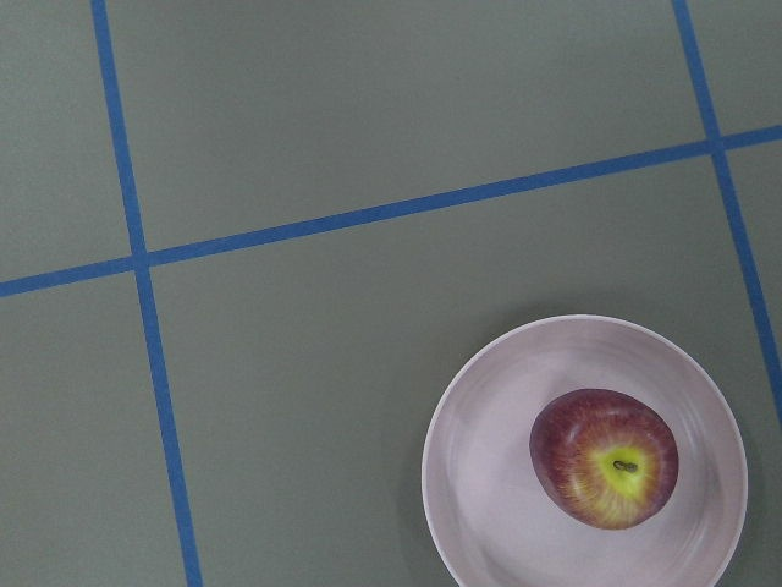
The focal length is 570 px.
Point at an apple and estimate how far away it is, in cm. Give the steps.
Pixel: (604, 453)
Opposite edges: (573, 517), (632, 397)
Size in the image = √((632 - 573)² + (517 - 397)²) = 134 px
Physical size ≈ 7.2 cm
Distance = focal length × physical size / size in the image = 570 × 7.2 / 134 = 30.6 cm
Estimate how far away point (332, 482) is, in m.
0.376
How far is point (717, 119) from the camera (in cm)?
39.3
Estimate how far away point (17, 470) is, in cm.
37.8
